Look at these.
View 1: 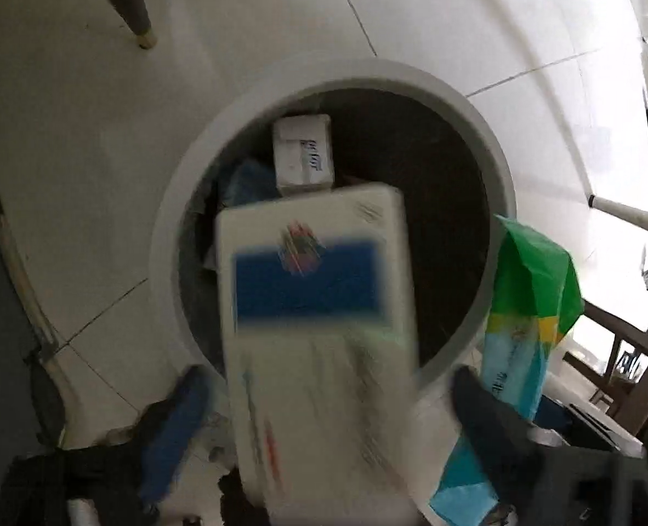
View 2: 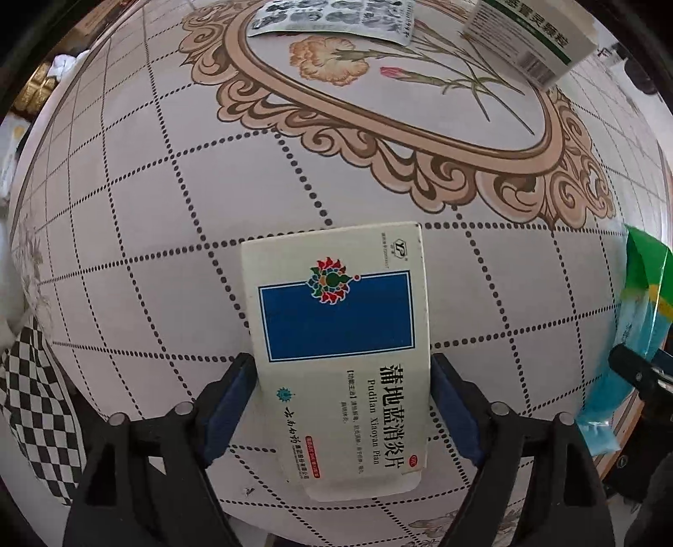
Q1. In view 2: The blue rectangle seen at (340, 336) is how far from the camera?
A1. 9.5 centimeters

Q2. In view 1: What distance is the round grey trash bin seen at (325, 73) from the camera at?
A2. 14.3 centimeters

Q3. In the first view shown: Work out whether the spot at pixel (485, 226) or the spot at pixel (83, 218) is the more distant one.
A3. The spot at pixel (83, 218)

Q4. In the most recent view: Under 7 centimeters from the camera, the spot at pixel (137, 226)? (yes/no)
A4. No

